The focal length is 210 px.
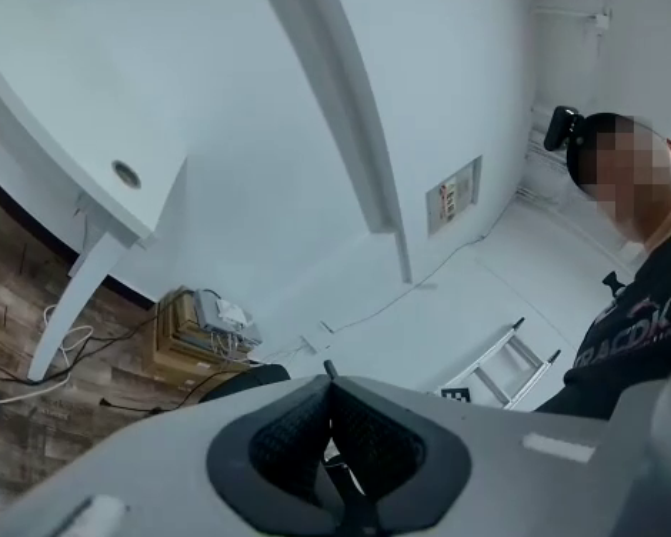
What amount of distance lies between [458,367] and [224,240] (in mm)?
1725

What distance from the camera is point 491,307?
60.21 inches

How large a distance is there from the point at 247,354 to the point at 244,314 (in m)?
0.23

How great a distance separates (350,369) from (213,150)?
1661 mm

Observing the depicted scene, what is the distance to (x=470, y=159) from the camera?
1.18 metres

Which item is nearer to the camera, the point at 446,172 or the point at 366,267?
the point at 446,172

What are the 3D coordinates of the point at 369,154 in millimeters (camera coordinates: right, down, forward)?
(168, -560, 994)

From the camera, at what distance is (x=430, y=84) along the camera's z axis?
2.453ft

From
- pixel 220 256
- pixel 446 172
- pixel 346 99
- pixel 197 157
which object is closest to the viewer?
pixel 197 157

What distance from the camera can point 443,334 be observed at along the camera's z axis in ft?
5.08

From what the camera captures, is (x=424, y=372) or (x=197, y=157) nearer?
(x=197, y=157)

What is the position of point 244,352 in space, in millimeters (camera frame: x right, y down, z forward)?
(-498, 463, 1091)

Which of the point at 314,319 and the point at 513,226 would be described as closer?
the point at 314,319

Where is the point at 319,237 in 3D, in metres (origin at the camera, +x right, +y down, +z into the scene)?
(-0.091, -0.172, 1.192)

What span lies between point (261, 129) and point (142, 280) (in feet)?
2.89

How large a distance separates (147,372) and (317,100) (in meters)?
1.36

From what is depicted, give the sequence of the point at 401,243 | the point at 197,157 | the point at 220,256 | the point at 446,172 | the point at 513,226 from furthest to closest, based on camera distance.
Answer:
the point at 513,226 > the point at 401,243 > the point at 446,172 > the point at 220,256 > the point at 197,157

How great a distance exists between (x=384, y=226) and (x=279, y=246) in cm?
68.1

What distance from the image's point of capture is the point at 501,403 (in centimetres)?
110.8

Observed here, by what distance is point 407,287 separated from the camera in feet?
6.00

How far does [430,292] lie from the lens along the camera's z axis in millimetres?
1750

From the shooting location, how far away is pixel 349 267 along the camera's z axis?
1436 millimetres

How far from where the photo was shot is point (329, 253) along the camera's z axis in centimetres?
129.9
